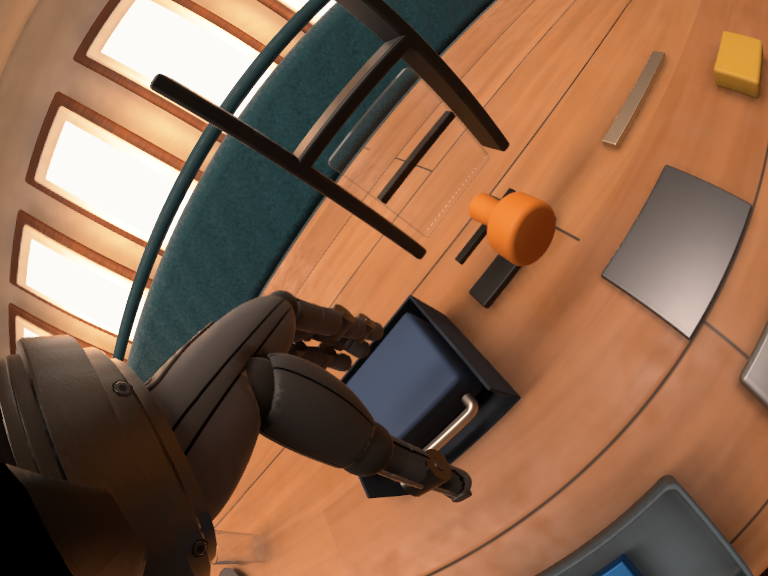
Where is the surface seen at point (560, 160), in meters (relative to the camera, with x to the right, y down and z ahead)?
(0.203, -0.147, 0.304)

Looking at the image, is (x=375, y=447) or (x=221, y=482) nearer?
(x=221, y=482)

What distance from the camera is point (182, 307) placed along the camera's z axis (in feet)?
4.954

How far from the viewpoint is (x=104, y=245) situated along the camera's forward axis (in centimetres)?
170.0

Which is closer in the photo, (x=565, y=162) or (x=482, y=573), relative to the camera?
(x=482, y=573)

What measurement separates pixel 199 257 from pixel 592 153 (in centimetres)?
164.7

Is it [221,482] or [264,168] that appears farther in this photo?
[264,168]

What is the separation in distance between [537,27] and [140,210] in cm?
222.9

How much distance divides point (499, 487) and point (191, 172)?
1617mm

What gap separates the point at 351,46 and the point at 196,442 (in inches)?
64.54

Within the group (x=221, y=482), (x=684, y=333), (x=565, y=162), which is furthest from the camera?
(x=565, y=162)

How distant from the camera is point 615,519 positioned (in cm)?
13.8

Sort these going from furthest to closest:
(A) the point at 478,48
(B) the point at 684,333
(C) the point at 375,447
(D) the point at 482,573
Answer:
(A) the point at 478,48
(D) the point at 482,573
(B) the point at 684,333
(C) the point at 375,447

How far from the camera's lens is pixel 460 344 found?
26.3cm

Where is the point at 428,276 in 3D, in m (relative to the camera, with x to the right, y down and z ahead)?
(0.055, -0.014, 0.389)

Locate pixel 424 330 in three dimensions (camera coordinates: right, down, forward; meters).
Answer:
(0.035, 0.036, 0.267)

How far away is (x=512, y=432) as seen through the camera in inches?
9.31

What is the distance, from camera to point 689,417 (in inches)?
5.30

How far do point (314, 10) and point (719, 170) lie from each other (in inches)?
64.28

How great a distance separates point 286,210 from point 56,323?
8.268ft

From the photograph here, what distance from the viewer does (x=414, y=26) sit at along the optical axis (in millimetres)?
1220

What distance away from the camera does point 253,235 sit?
4.914 feet

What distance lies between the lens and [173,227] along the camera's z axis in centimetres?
175.6
